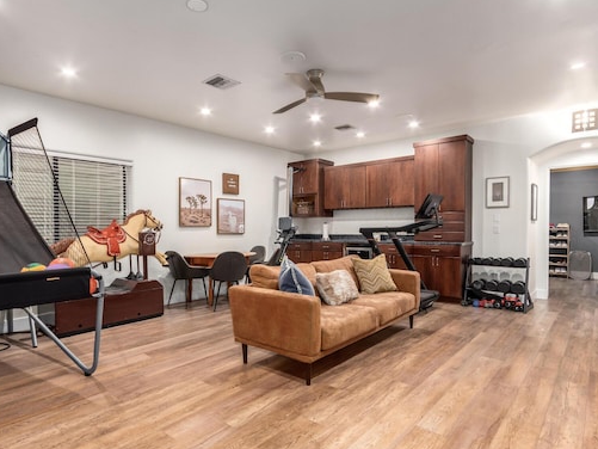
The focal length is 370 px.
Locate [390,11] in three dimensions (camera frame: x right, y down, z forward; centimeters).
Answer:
(70, -164, 293)

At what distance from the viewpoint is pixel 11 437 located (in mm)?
1947

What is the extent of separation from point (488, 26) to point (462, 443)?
10.2ft

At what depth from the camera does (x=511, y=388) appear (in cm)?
281

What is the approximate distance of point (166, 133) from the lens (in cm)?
565

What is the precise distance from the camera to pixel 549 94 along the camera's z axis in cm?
488

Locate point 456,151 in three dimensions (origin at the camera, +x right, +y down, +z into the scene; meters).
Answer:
(2.43, -1.14, 5.97)

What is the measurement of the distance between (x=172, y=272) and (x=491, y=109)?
16.9 ft

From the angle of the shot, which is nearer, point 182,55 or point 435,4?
point 435,4

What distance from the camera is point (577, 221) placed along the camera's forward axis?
9.24m

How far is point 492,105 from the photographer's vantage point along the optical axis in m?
5.29

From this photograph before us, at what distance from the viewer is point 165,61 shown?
3.62 meters

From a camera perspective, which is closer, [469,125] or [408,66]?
[408,66]

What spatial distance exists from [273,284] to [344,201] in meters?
4.49

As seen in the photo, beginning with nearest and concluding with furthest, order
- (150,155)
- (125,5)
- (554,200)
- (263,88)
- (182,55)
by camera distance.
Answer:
1. (125,5)
2. (182,55)
3. (263,88)
4. (150,155)
5. (554,200)

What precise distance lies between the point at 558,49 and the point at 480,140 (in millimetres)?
2683

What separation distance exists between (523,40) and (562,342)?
2.95 meters

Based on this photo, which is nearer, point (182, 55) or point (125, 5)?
point (125, 5)

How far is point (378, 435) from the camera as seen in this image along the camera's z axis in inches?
83.6

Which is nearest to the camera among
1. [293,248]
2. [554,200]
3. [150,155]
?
[150,155]

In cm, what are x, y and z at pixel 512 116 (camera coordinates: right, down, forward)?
(321, -163, 587)

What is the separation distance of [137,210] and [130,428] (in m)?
3.58

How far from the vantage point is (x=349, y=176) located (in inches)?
291
